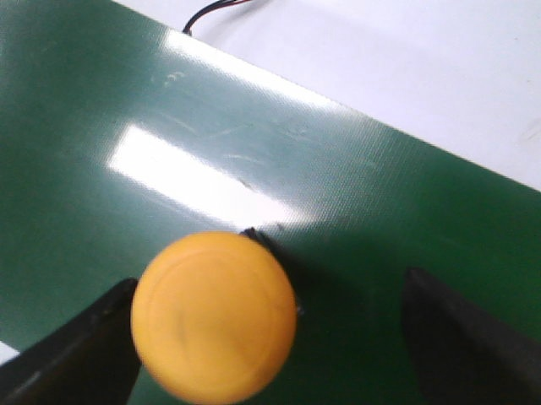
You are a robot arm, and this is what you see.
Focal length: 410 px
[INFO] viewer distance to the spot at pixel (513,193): 160 millimeters
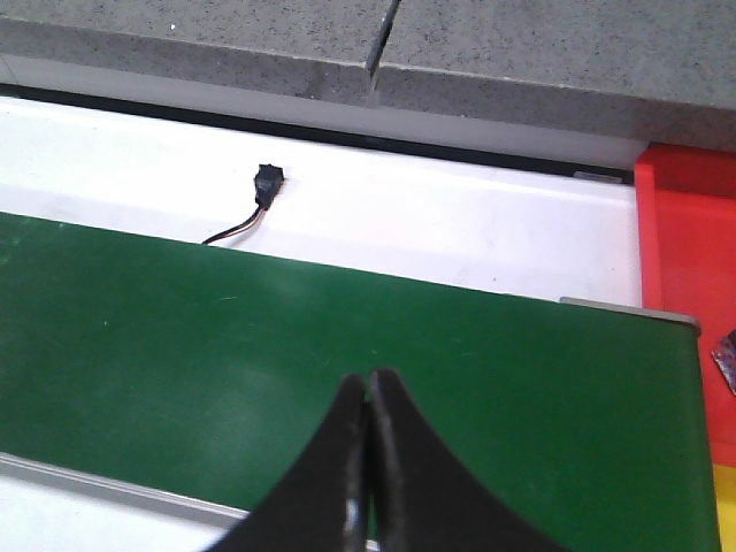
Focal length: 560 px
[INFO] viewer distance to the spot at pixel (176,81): 499 millimeters
